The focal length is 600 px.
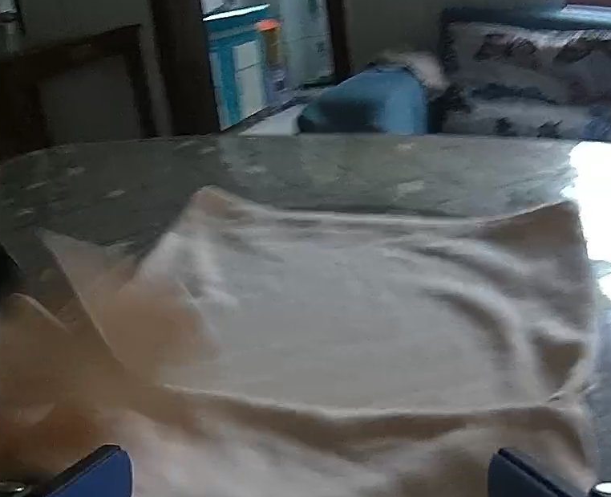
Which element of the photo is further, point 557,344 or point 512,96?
point 512,96

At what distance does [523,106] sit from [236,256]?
4.760 ft

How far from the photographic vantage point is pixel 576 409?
19.0 centimetres

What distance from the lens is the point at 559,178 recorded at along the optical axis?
18.34 inches

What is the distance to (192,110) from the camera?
2584 millimetres

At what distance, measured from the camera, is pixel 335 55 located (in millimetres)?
2154

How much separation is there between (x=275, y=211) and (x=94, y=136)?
252.1cm

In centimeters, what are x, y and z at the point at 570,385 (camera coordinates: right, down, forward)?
(10.6, 5.3, 21.7)

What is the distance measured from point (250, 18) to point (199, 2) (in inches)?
34.66

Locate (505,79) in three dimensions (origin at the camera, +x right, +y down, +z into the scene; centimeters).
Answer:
(59.4, -51.4, 166.8)

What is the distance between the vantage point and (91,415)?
0.219 m

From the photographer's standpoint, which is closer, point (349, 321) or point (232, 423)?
point (232, 423)

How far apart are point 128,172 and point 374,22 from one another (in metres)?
1.664

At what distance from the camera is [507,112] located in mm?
1584

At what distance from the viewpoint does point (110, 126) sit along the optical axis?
2656 millimetres

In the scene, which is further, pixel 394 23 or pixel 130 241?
pixel 394 23

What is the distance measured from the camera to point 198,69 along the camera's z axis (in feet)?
8.480

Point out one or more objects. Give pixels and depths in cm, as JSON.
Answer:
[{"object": "pale peach-beige garment", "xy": [373, 362], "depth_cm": 27.3}]
